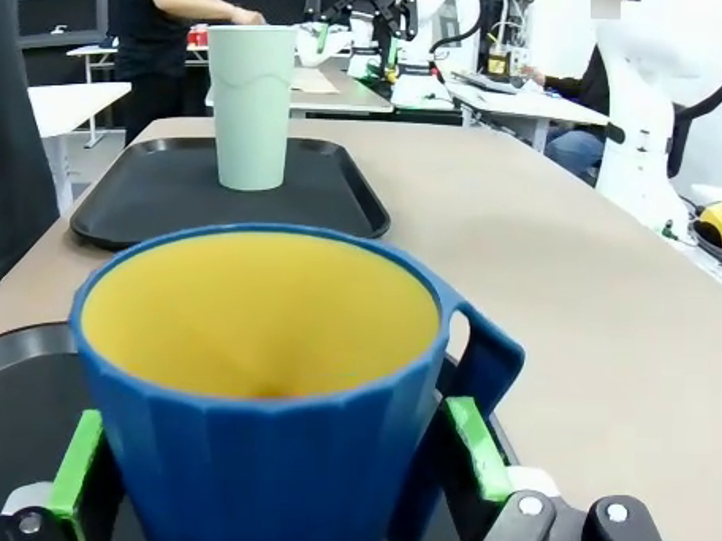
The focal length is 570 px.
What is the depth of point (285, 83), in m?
0.529
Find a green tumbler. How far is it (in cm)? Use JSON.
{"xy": [250, 56], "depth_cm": 50.1}
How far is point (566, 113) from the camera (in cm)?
187.6
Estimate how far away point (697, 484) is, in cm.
20.1
